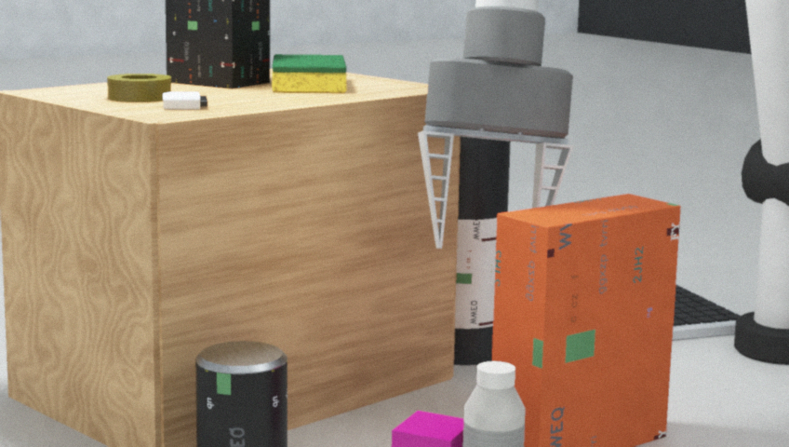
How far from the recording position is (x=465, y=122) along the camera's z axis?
121.9 cm

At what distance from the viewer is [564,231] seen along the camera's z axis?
115.9 cm

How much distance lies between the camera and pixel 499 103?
4.012ft

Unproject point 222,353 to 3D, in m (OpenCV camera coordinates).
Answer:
(-0.139, 0.105, 1.149)

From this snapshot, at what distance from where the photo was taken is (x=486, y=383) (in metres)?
1.117

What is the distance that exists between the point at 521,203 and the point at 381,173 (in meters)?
1.000

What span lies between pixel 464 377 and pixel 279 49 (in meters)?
3.275

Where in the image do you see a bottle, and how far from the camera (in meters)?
[494, 409], 1.113 meters

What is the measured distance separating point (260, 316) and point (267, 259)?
50 mm

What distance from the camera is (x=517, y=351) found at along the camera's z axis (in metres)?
1.195

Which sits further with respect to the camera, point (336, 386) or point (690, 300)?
point (690, 300)

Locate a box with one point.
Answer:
(588, 318)

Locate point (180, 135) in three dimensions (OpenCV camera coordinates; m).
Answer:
(-0.173, -0.071, 1.147)

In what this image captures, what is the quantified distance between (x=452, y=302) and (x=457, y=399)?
0.100m

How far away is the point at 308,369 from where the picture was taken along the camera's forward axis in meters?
1.293

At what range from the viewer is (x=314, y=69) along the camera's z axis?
1325mm

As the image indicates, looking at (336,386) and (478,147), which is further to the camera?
(478,147)

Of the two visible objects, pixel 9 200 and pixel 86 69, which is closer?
pixel 9 200

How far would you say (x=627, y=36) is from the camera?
5.225 meters
